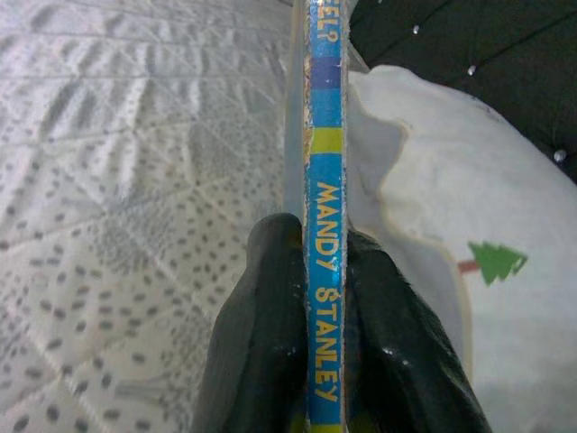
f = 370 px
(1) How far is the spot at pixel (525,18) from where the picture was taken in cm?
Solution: About 66.3cm.
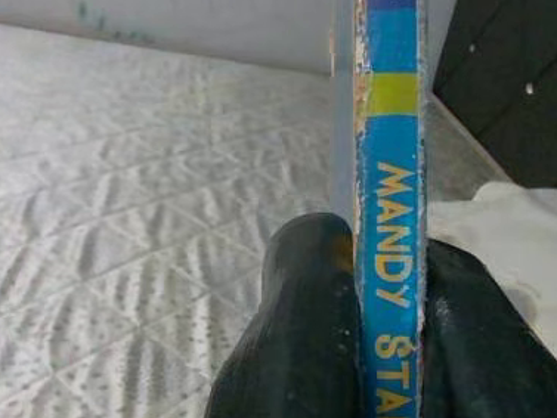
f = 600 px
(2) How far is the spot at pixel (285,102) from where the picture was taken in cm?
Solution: About 124.2cm.
